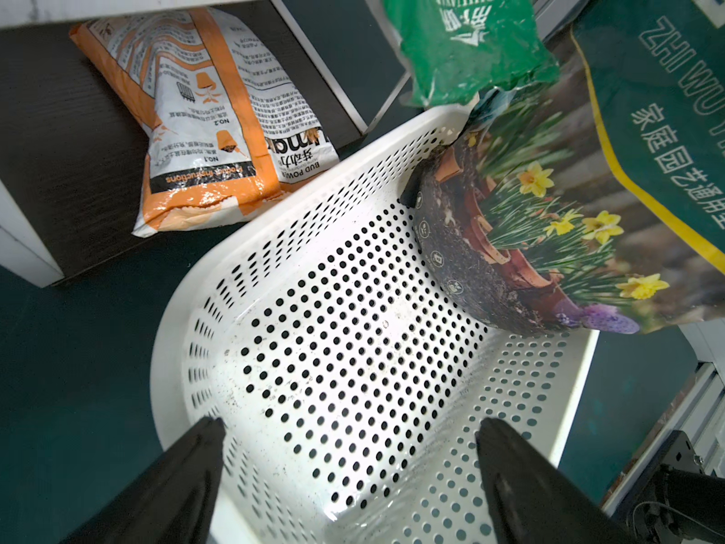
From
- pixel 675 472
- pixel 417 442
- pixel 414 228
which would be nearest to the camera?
pixel 417 442

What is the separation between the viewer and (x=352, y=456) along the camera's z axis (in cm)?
23.5

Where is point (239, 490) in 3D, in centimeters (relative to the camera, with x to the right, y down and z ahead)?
(-5.8, 9.6, 14.4)

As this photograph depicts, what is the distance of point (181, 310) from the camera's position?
0.455 ft

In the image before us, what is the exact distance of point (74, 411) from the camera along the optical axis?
175 millimetres

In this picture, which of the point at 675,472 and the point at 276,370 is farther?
the point at 675,472

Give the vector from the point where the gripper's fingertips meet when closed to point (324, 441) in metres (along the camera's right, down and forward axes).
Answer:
(-0.025, 0.071, 0.134)

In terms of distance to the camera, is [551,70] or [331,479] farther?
[331,479]

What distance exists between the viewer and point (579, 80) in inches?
7.39

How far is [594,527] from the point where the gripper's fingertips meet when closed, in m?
0.06

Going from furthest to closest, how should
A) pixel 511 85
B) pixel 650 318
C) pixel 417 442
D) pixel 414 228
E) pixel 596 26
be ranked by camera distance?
pixel 414 228
pixel 417 442
pixel 650 318
pixel 596 26
pixel 511 85

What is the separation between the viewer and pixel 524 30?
0.513 ft

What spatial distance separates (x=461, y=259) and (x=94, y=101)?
31.2 centimetres

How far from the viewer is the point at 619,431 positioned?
392 millimetres

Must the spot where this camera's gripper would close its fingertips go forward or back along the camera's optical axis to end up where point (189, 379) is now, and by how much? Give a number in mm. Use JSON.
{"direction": "forward", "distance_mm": 50}

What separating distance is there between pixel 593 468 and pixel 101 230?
513 millimetres

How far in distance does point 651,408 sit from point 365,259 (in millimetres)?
458

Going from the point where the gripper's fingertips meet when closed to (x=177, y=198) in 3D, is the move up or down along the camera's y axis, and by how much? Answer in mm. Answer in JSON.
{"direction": "up", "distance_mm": 86}

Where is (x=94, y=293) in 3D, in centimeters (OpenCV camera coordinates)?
(-17.5, 1.3, 19.2)

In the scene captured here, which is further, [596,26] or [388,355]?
[388,355]

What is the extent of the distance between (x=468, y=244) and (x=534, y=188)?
0.212ft

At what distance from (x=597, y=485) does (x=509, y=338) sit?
184mm

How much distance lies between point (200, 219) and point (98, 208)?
0.288 ft

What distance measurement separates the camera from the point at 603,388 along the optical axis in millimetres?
400

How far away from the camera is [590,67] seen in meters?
0.18

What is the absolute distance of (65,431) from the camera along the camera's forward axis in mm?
171

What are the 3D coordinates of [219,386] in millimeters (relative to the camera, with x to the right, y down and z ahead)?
(-97, 72, 205)
